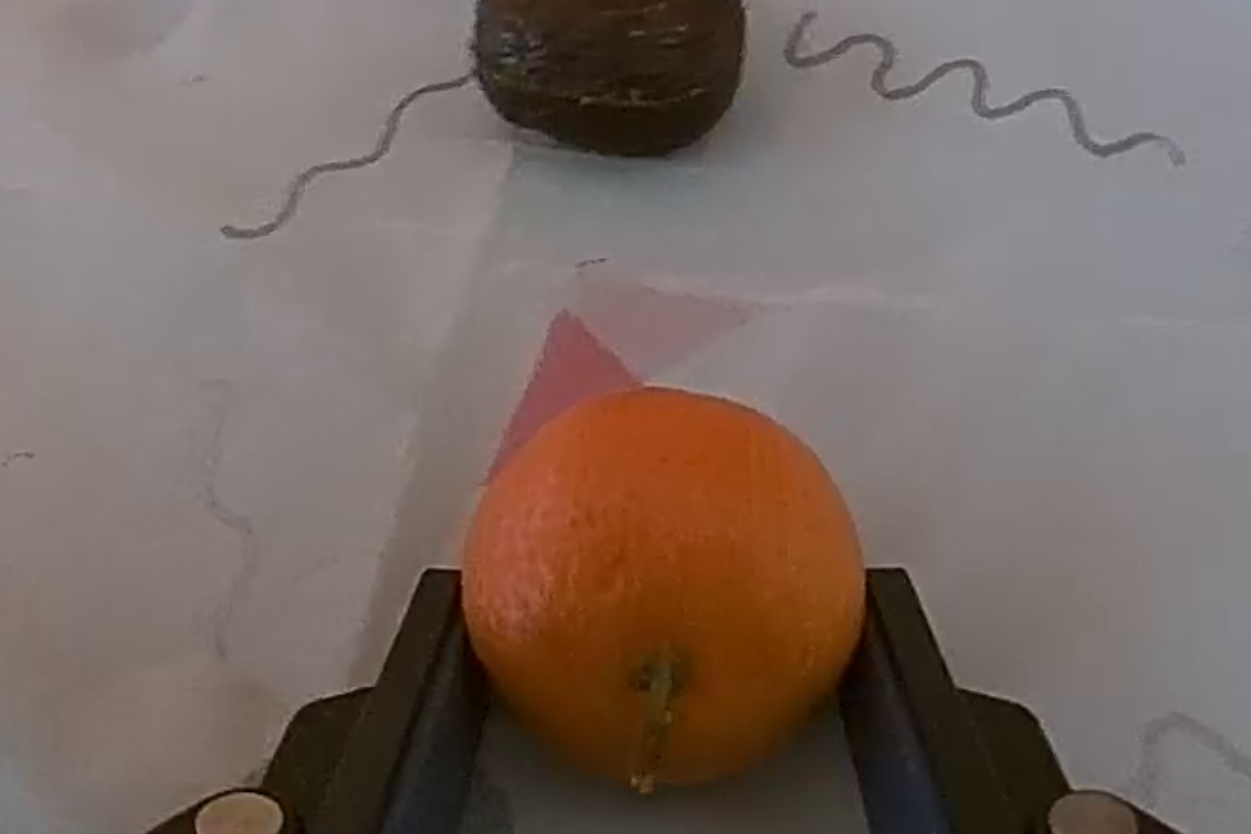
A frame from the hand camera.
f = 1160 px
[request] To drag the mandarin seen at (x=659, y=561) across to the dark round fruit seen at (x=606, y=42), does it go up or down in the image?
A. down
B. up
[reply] B
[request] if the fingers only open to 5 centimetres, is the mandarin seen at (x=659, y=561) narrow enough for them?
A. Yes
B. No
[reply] A
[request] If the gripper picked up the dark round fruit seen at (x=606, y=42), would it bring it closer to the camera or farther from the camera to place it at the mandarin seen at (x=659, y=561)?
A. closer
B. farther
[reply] A
